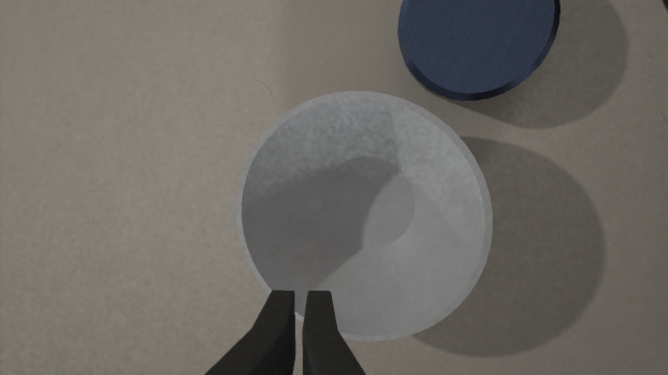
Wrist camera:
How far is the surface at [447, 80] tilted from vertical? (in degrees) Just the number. 90
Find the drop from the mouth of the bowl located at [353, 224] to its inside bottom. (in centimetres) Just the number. 5.2
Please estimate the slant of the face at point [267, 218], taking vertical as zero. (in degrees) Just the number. 34
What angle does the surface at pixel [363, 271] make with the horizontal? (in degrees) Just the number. 45
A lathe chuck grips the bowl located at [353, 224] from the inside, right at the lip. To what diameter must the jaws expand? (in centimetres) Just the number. 14.7
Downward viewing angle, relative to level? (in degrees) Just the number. 73
